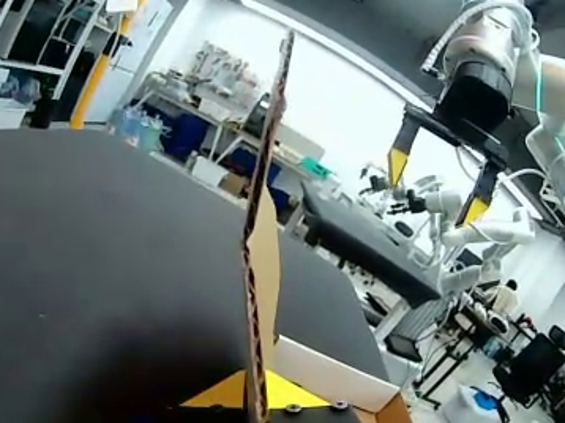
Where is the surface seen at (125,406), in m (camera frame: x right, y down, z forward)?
(-0.092, 0.113, 0.155)

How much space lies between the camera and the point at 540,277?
15.832 feet

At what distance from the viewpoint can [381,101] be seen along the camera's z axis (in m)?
4.697

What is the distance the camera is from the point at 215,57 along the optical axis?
184.93 inches

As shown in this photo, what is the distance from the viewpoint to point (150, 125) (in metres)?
3.538

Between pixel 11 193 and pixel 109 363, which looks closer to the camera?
pixel 109 363

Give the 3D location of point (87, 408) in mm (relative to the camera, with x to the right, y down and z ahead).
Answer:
(-108, 107, 138)

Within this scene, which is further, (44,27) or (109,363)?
(44,27)

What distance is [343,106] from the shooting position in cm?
474.0

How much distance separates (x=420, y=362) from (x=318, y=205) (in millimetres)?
1119

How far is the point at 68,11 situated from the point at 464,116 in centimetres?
390.4

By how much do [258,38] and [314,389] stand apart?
5206 millimetres

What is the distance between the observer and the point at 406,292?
1.394 m

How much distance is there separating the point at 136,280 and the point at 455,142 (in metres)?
0.364

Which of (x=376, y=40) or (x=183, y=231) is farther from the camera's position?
(x=376, y=40)

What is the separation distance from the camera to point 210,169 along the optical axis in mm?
4054

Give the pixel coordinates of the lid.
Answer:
[265,245]

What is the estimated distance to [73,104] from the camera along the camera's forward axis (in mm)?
3230
